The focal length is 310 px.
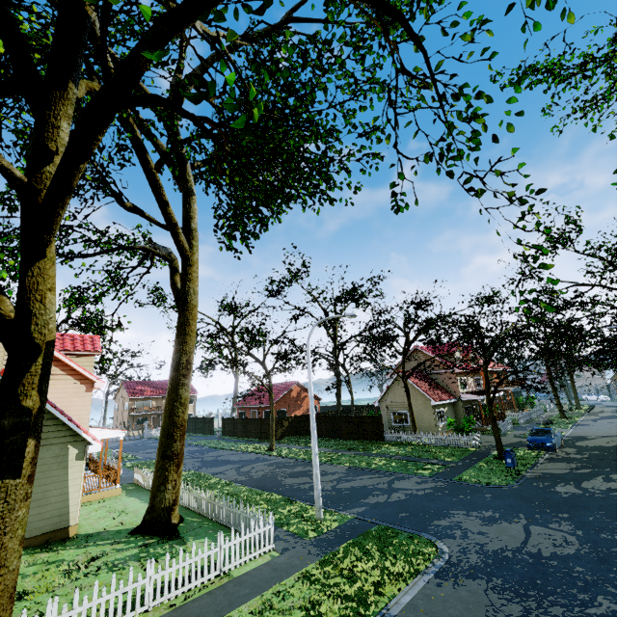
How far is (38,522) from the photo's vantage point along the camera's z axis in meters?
12.0

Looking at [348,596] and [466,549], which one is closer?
[348,596]

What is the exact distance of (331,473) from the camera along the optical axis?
2016 cm

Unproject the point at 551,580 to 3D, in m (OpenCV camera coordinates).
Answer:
(6.37, 7.12, 8.07)

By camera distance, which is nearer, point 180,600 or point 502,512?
point 180,600

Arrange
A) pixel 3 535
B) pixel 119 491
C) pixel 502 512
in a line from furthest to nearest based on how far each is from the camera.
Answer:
pixel 119 491, pixel 502 512, pixel 3 535

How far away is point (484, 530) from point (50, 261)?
49.6 ft

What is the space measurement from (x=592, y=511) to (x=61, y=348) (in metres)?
26.7

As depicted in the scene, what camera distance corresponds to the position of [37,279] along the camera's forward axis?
545 centimetres

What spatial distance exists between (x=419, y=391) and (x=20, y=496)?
31327 mm

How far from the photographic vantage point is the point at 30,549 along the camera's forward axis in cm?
1130

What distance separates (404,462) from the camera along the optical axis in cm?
2156

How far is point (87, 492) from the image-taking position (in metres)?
17.5

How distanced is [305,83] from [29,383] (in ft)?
39.9

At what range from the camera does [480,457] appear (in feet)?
70.1

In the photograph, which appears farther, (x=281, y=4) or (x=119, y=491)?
(x=119, y=491)

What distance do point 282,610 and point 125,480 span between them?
19285 mm

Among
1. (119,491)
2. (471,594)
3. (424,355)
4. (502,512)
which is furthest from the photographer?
(424,355)

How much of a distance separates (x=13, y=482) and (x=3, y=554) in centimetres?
91

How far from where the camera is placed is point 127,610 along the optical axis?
7.52 meters

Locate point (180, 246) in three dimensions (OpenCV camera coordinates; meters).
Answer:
(-6.10, -2.97, 14.74)

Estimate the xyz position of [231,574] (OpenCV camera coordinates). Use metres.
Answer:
(-2.30, 7.97, 9.26)

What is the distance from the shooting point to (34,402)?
5004 millimetres
